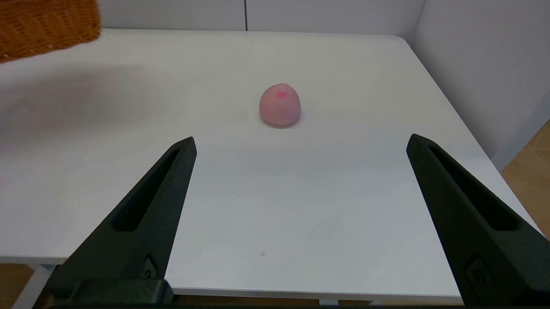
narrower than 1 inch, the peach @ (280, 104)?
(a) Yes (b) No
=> b
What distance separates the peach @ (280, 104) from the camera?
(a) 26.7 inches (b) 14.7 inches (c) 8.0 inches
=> b
